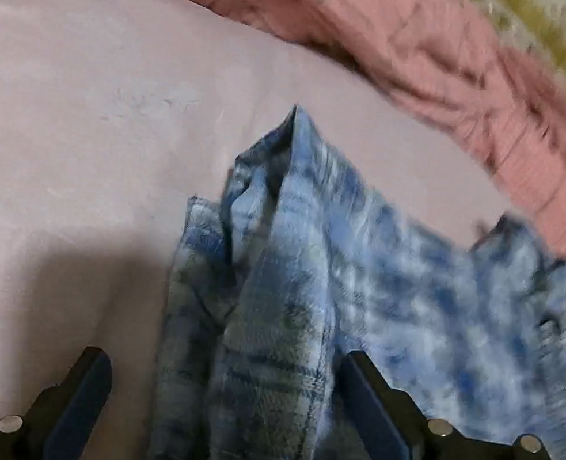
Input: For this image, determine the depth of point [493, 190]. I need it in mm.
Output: ~458 mm.
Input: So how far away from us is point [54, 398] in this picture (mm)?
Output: ~67 mm.
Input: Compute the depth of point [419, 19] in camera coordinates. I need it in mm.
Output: ~388 mm.
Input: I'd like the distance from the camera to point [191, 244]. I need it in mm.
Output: ~140 mm.
